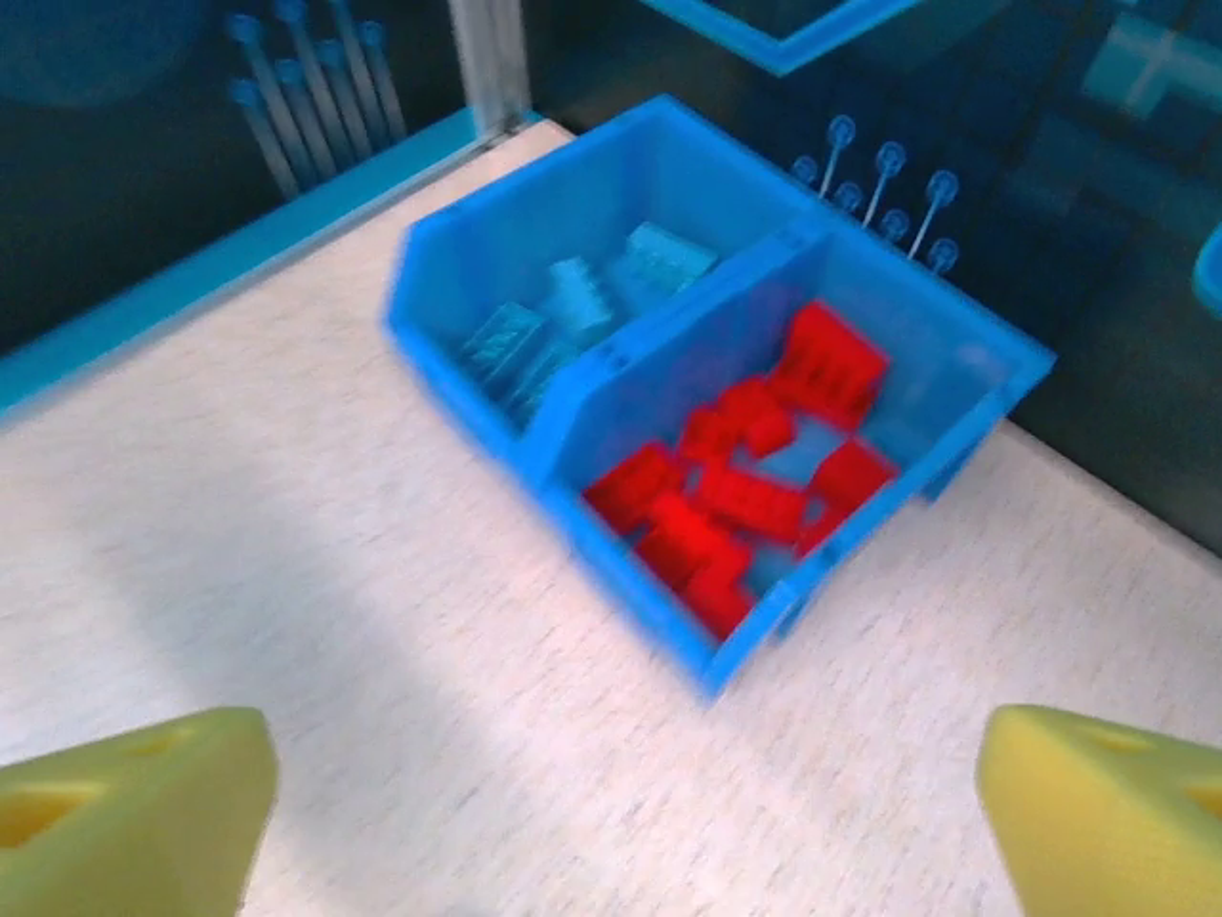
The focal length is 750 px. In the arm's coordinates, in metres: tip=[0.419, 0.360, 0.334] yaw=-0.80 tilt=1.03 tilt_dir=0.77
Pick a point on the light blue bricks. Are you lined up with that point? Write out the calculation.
Light blue bricks: at (573, 306)
Where the gripper would land if lowered vertically: (619, 892)
Error right in the image ≈ -0.030 m
Error up in the image ≈ 0.348 m
Image right, in the arm's axes = (cos(yaw), sin(yaw)) = (cos(-0.80), sin(-0.80)) = (0.697, -0.717)
Image up, in the arm's axes = (-sin(yaw), cos(yaw)) = (0.717, 0.697)
Move = error right × image right + error up × image up = -0.030 × (0.697, -0.717) + 0.348 × (0.717, 0.697) = (0.229, 0.264) m
New position = tip + move = (0.419, 0.360) + (0.229, 0.264) = (0.648, 0.624) m
Length of the move = √(0.229² + 0.264²) = 0.349 m
Lined up (within 0.02 m)? 0.349 ≥ 0.02, so no
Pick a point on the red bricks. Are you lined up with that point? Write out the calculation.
Red bricks: at (743, 478)
Where the gripper would land if lowered vertically: (619, 892)
Error right in the image ≈ 0.075 m
Error up in the image ≈ 0.215 m
Image right, in the arm's axes = (cos(yaw), sin(yaw)) = (cos(-0.80), sin(-0.80)) = (0.697, -0.717)
Image up, in the arm's axes = (-sin(yaw), cos(yaw)) = (0.717, 0.697)
Move = error right × image right + error up × image up = 0.075 × (0.697, -0.717) + 0.215 × (0.717, 0.697) = (0.206, 0.096) m
New position = tip + move = (0.419, 0.360) + (0.206, 0.096) = (0.625, 0.456) m
Length of the move = √(0.206² + 0.096²) = 0.227 m
Lined up (within 0.02 m)? 0.227 ≥ 0.02, so no
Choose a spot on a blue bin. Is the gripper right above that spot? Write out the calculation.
Blue bin: at (499, 432)
Where the gripper would land if lowered vertically: (619, 892)
Error right in the image ≈ -0.068 m
Error up in the image ≈ 0.226 m
Image right, in the arm's axes = (cos(yaw), sin(yaw)) = (cos(-0.80), sin(-0.80)) = (0.697, -0.717)
Image up, in the arm's axes = (-sin(yaw), cos(yaw)) = (0.717, 0.697)
Move = error right × image right + error up × image up = -0.068 × (0.697, -0.717) + 0.226 × (0.717, 0.697) = (0.115, 0.206) m
New position = tip + move = (0.419, 0.360) + (0.115, 0.206) = (0.534, 0.566) m
Length of the move = √(0.115² + 0.206²) = 0.236 m
Lined up (within 0.02 m)? 0.236 ≥ 0.02, so no
